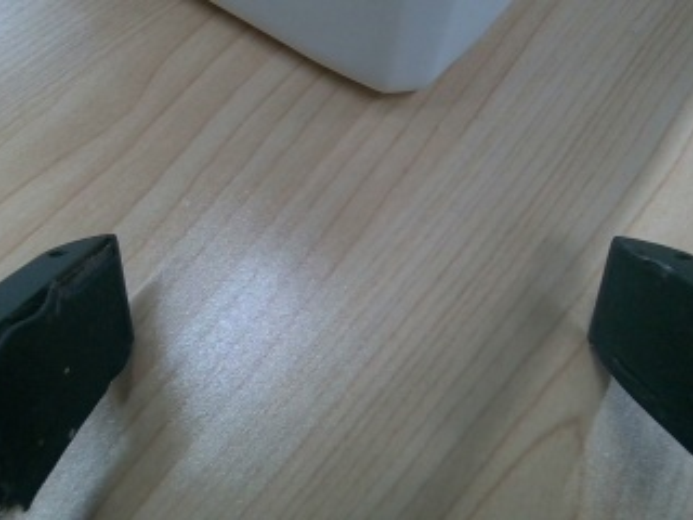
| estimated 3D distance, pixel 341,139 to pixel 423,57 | 3 cm |
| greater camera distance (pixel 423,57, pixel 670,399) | Pixel 423,57 |
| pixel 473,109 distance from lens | 13 cm |
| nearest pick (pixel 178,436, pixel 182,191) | Pixel 178,436 |
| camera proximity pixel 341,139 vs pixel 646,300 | Pixel 646,300 |
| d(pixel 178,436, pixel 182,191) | 6 cm |
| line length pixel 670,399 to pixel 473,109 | 8 cm |
